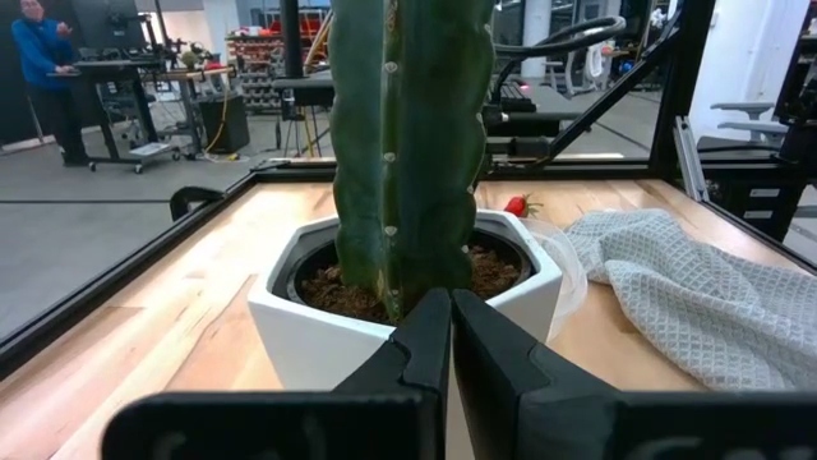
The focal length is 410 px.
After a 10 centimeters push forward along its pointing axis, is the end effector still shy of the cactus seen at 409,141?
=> nope
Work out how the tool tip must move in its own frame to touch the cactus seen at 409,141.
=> The gripper should go 1.1 centimeters to the left, 3.5 centimeters up and 6.1 centimeters forward.
